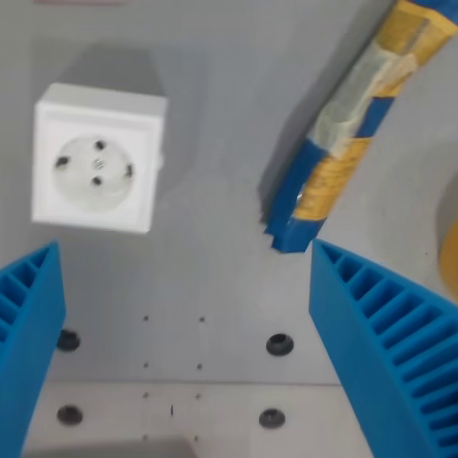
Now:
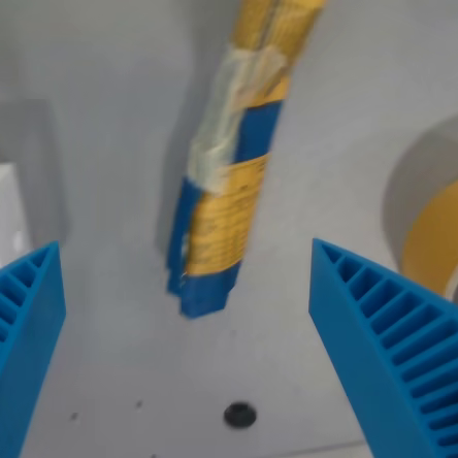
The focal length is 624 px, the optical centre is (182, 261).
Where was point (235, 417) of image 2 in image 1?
[274, 346]
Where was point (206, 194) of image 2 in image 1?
[329, 156]
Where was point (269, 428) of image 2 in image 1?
[299, 360]
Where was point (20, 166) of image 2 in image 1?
[171, 101]
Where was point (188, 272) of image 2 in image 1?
[294, 215]
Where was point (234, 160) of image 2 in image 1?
[355, 135]
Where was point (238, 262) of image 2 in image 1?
[326, 217]
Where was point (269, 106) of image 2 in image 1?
[386, 100]
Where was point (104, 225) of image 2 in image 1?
[222, 165]
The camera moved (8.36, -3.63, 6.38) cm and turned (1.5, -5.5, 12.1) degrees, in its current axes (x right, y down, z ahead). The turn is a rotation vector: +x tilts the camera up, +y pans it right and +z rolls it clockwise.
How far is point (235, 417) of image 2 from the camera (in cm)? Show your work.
Match in image 1: (274, 346)
Lens distortion: small
With the camera's turn undone = (274, 346) rotated by (-1.5, 5.5, -12.1) degrees = (354, 336)
Disparity in x = 354 - 235 = 119 px
Pixels from centre = 354 - 182 = 172 px
Depth = (focal length * move right - pixels from centre * move ahead) / disparity = (624 * 8.36 - 172 * 6.38) / 119 = (5216.64 - 1097.36) / 119 = 4119.28 / 119 = 34.6 cm
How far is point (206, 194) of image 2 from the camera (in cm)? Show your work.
Match in image 1: (329, 156)
Lens distortion: small
With the camera's turn undone = (329, 156) rotated by (-1.5, 5.5, -12.1) degrees = (368, 135)
Disparity in x = 368 - 206 = 162 px
Pixels from centre = 368 - 182 = 186 px
Depth = (focal length * move right - pixels from centre * move ahead) / disparity = (624 * 8.36 - 186 * 6.38) / 162 = (5216.64 - 1186.68) / 162 = 4029.96 / 162 = 24.9 cm
